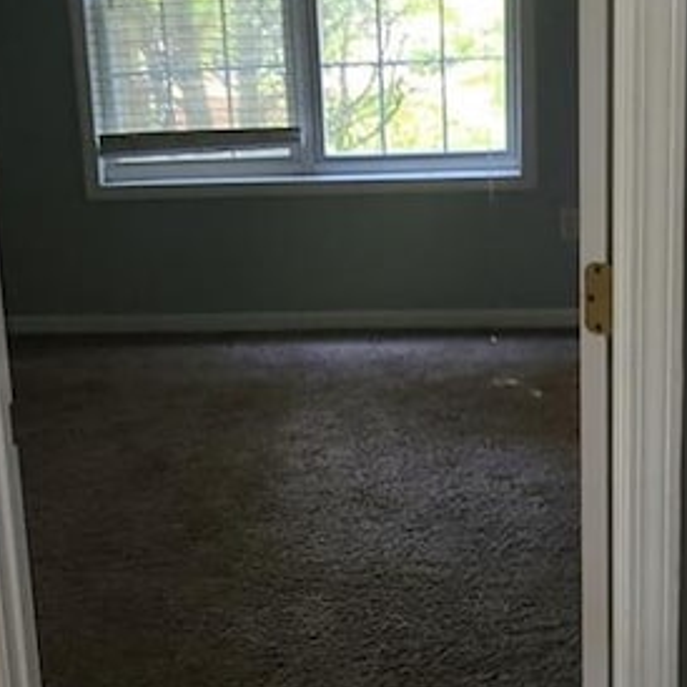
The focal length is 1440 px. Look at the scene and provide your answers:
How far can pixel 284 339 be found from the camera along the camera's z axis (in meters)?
5.45

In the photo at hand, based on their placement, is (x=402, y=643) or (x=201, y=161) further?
(x=201, y=161)

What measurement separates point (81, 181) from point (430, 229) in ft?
4.54

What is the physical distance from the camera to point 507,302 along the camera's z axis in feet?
17.9

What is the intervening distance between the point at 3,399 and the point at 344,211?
149 inches

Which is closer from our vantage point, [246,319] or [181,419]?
[181,419]

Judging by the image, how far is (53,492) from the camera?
3963 millimetres

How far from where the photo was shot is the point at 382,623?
311 cm

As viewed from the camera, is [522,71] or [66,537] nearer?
[66,537]

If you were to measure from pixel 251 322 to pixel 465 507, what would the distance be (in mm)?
2060

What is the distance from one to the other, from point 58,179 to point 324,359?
1353mm

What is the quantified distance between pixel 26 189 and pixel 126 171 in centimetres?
41

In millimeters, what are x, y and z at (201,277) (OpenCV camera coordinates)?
(-555, -260, 5606)

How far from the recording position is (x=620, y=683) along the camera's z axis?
5.51 feet

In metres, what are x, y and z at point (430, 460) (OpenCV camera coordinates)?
(0.24, 0.33, 4.09)

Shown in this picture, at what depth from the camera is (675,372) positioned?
1.56 metres

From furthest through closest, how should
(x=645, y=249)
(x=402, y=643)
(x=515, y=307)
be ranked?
(x=515, y=307), (x=402, y=643), (x=645, y=249)

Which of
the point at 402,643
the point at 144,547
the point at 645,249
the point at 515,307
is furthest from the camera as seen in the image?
the point at 515,307

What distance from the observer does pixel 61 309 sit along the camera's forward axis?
5.74m

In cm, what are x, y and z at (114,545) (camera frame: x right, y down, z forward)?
(-57, 50, 358)

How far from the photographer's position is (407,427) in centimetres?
439

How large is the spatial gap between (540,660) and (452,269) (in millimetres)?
2659

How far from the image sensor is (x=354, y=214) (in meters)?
5.42
